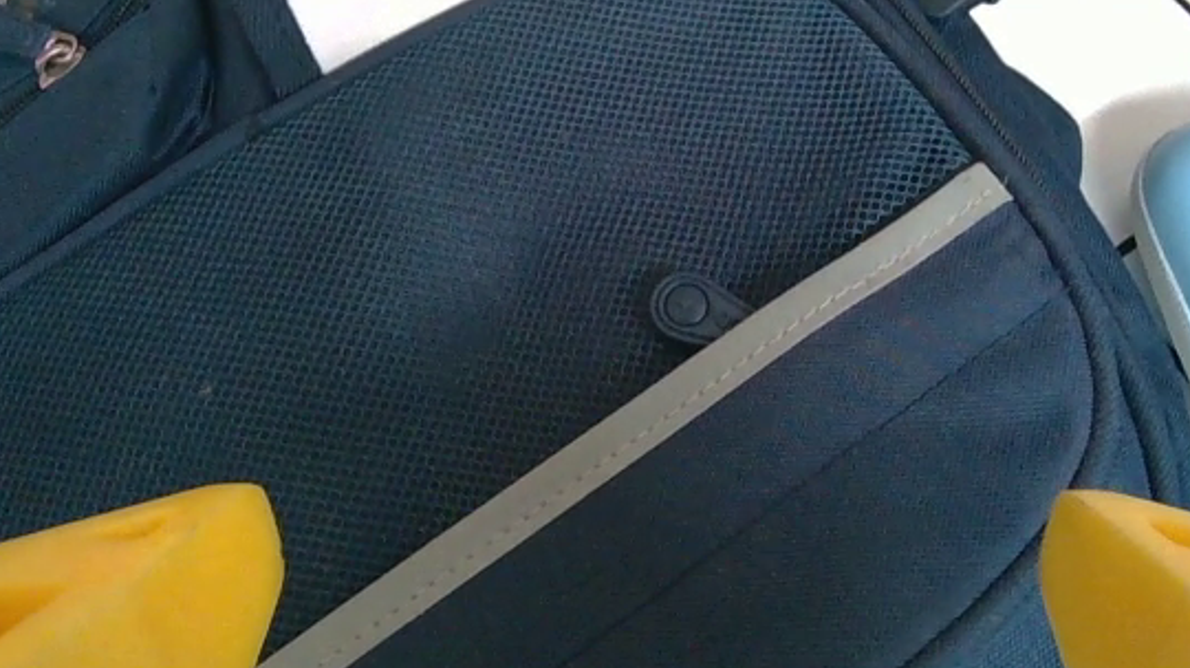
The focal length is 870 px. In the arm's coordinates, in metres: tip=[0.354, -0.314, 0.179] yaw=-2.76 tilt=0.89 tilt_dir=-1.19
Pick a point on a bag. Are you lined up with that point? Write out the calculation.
Bag: pixel (558, 195)
Spot straight below the gripper: (657, 560)
Gap right in the image ~ -0.021 m
Gap up in the image ~ 0.070 m
Image right, in the arm's axes = (cos(yaw), sin(yaw)) = (cos(-2.76), sin(-2.76)) = (-0.928, -0.372)
Image up, in the arm's axes = (-sin(yaw), cos(yaw)) = (0.372, -0.928)
Move = gap right * image right + gap up * image up = -0.021 * (-0.928, -0.372) + 0.070 * (0.372, -0.928) = (0.046, -0.057) m
Goal = tip + move = (0.354, -0.314) + (0.046, -0.057) = (0.400, -0.371) m
Length of the move = sqrt(0.046**2 + (-0.057)**2) = 0.073 m
Lined up (within 0.02 m)? 0.073 >= 0.02, so no
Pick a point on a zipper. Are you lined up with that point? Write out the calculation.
Zipper: pixel (53, 51)
Spot straight below the gripper: (657, 560)
Gap right in the image ~ -0.154 m
Gap up in the image ~ 0.119 m
Image right, in the arm's axes = (cos(yaw), sin(yaw)) = (cos(-2.76), sin(-2.76)) = (-0.928, -0.372)
Image up, in the arm's axes = (-sin(yaw), cos(yaw)) = (0.372, -0.928)
Move = gap right * image right + gap up * image up = -0.154 * (-0.928, -0.372) + 0.119 * (0.372, -0.928) = (0.187, -0.053) m
Goal = tip + move = (0.354, -0.314) + (0.187, -0.053) = (0.541, -0.367) m
Length of the move = sqrt(0.187**2 + (-0.053)**2) = 0.194 m
Lined up (within 0.02 m)? 0.194 >= 0.02, so no
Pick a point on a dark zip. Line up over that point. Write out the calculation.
Dark zip: pixel (128, 3)
Spot straight below the gripper: (657, 560)
Gap right in the image ~ -0.138 m
Gap up in the image ~ 0.134 m
Image right, in the arm's axes = (cos(yaw), sin(yaw)) = (cos(-2.76), sin(-2.76)) = (-0.928, -0.372)
Image up, in the arm's axes = (-sin(yaw), cos(yaw)) = (0.372, -0.928)
Move = gap right * image right + gap up * image up = -0.138 * (-0.928, -0.372) + 0.134 * (0.372, -0.928) = (0.178, -0.073) m
Goal = tip + move = (0.354, -0.314) + (0.178, -0.073) = (0.532, -0.387) m
Length of the move = sqrt(0.178**2 + (-0.073)**2) = 0.192 m
Already lined up (within 0.02 m)? 0.192 >= 0.02, so no
